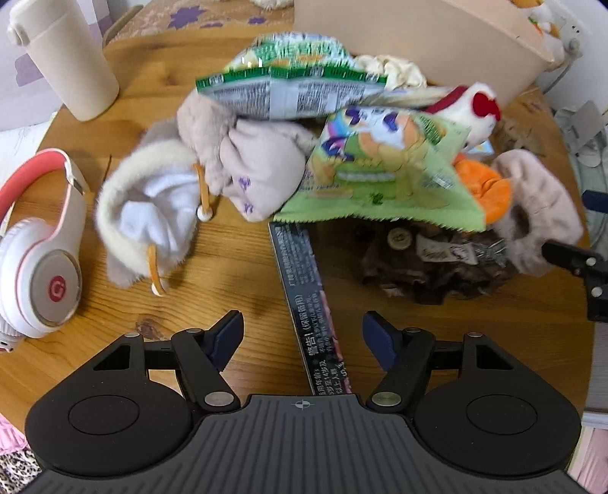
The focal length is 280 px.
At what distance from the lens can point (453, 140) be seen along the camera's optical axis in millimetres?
148

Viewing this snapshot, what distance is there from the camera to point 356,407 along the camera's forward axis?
2.28 inches

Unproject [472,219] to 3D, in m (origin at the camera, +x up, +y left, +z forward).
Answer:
(0.015, -0.088, 0.130)

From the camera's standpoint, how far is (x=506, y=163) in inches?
6.92

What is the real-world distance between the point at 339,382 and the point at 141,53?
41.3 cm

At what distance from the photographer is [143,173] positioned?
16.4 centimetres

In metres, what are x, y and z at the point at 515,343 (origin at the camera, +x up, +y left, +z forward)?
(-0.086, -0.193, 0.194)

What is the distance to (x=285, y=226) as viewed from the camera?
192 mm

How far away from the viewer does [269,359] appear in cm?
17.5

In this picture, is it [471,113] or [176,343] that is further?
[471,113]

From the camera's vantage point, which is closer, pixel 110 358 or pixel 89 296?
pixel 110 358

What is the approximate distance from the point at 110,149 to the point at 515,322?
40.3cm

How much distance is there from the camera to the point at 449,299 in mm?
198

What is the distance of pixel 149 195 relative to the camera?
0.559 ft

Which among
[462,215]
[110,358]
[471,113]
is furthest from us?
[471,113]

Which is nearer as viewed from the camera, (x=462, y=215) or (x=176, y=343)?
(x=176, y=343)

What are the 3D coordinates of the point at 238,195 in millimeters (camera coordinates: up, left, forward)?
(34, 42, 176)

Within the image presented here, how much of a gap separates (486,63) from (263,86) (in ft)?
0.749

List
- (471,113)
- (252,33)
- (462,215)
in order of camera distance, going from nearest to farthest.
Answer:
(462,215)
(471,113)
(252,33)

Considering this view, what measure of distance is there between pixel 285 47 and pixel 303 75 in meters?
0.022

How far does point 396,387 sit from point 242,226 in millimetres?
157

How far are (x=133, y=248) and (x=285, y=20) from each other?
0.326m

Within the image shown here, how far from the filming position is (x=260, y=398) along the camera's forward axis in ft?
0.201
